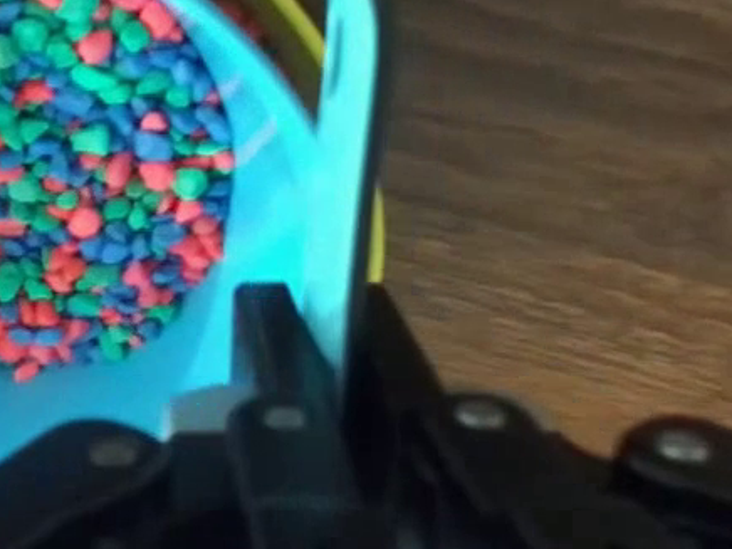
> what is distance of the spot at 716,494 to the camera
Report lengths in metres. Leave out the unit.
0.124
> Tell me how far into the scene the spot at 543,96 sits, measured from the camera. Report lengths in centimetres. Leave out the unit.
31.8
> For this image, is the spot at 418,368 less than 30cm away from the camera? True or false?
True
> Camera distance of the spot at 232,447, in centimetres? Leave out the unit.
12.7
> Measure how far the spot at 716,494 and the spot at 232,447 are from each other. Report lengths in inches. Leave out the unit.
1.8
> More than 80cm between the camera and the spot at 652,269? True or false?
False
